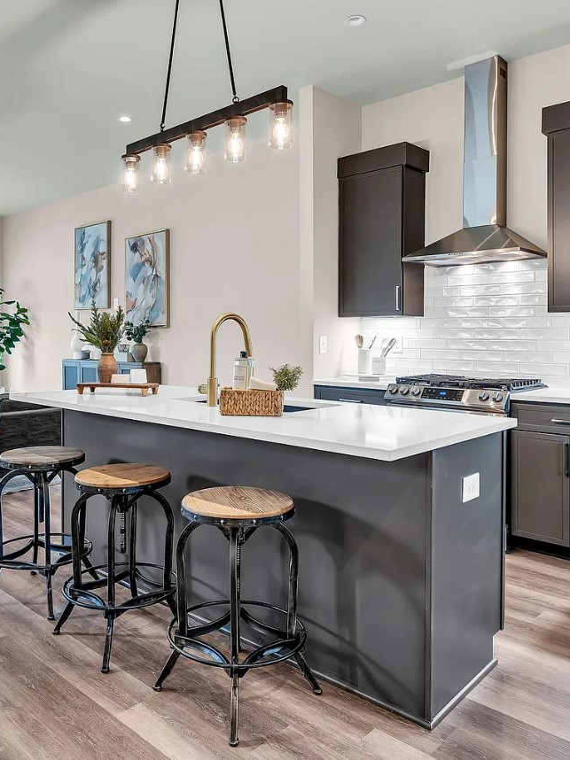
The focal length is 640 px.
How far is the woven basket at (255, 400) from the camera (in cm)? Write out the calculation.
Edges: (218, 401), (283, 403)
Real size: about 25.3 cm
Apparent size = sqrt((283 - 218)^2 + (403 - 401)^2) = 65 px
Distance from the camera = focal length * real size / apparent size = 640 * 25.3 / 65 = 249.1 cm
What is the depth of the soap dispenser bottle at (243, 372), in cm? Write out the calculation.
Edges: (244, 351), (241, 389)
Real size: about 15.6 cm
Apparent size = sqrt((244 - 241)^2 + (389 - 351)^2) = 38 px
Distance from the camera = focal length * real size / apparent size = 640 * 15.6 / 38 = 262.7 cm
